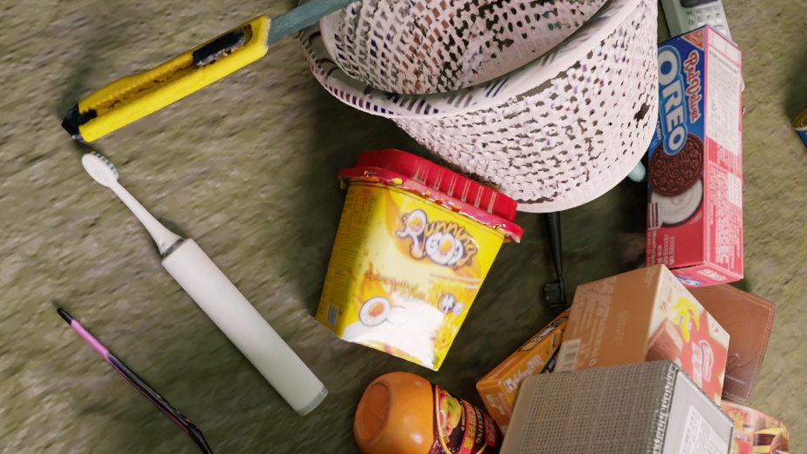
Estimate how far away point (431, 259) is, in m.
0.485
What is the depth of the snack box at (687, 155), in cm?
65.2
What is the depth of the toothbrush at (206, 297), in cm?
52.4
